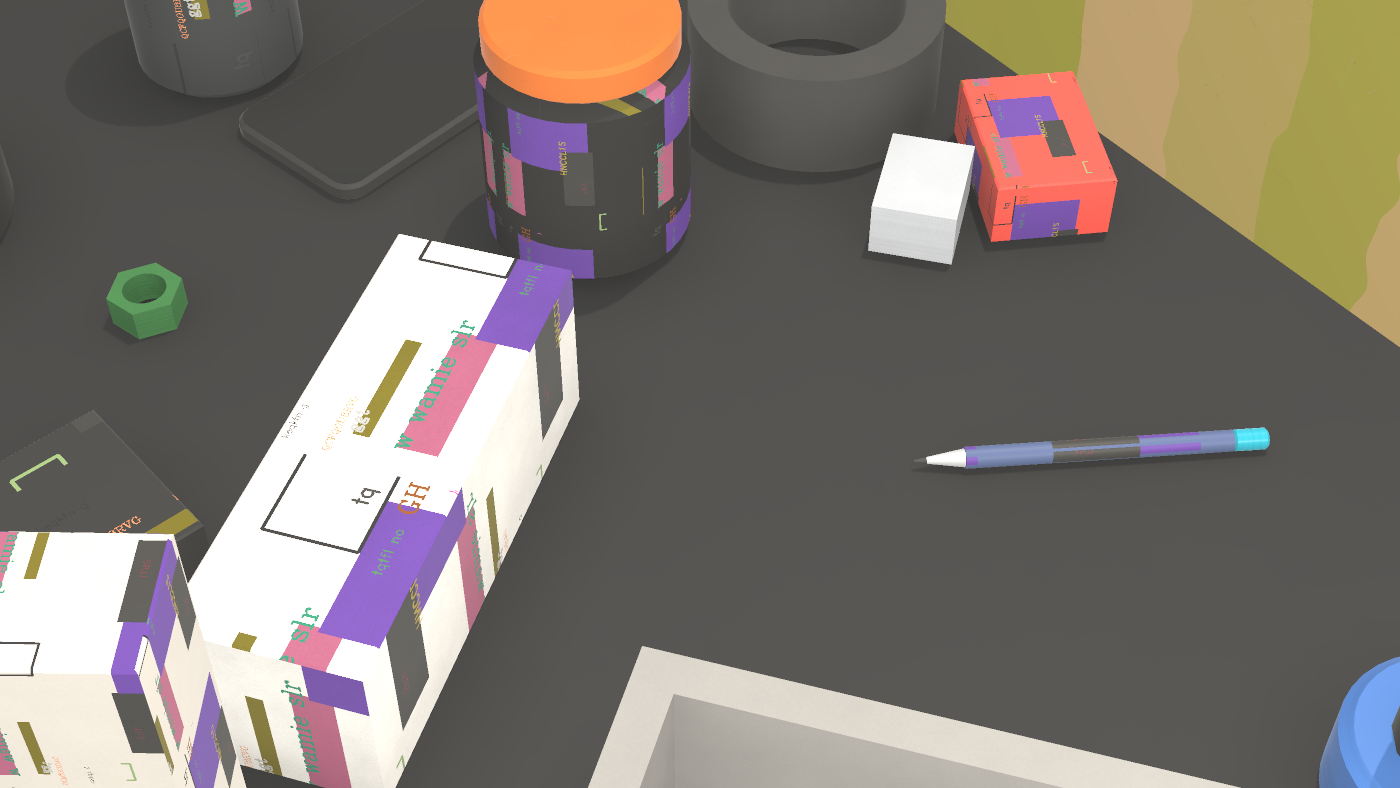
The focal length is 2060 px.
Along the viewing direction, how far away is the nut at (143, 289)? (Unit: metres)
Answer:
0.812 metres
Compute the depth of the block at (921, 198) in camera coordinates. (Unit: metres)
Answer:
0.822 metres
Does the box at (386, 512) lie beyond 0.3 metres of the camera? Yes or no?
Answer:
yes
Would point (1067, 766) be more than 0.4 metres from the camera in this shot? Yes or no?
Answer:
yes
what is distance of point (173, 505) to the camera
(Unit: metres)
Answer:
0.709 metres
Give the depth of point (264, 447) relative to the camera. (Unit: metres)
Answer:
0.762 metres
